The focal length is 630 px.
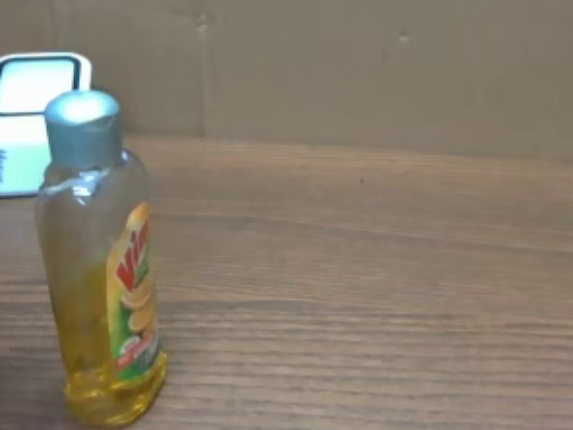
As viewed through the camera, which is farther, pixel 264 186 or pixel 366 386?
pixel 264 186

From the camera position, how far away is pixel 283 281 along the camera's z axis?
0.435 metres

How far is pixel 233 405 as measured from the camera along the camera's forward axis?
341 millimetres

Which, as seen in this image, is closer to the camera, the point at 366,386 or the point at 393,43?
the point at 366,386

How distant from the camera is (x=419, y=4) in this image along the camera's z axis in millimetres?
552

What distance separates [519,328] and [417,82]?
278 millimetres

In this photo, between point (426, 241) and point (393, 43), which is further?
point (393, 43)

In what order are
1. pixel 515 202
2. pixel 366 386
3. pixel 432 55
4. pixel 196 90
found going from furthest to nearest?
pixel 196 90 → pixel 432 55 → pixel 515 202 → pixel 366 386

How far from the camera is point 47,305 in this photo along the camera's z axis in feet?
1.345

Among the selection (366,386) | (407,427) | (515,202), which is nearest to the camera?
(407,427)

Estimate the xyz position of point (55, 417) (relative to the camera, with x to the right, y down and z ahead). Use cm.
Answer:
(-11.7, 10.2, 33.3)

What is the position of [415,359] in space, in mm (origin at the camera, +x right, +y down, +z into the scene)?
(75, 83, 370)

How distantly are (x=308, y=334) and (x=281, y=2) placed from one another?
12.76 inches

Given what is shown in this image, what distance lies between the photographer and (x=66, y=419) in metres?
0.332

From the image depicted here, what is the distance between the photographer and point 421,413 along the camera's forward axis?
1.102 ft

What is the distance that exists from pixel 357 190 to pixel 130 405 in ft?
0.956

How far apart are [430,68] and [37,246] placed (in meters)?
0.373

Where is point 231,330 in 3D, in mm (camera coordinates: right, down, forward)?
(-33, 69, 391)

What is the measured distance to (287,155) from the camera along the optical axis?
61.2 cm

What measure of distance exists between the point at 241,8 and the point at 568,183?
1.134ft

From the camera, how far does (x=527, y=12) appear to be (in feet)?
1.773

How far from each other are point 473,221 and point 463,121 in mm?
135

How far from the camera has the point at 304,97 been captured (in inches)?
24.15
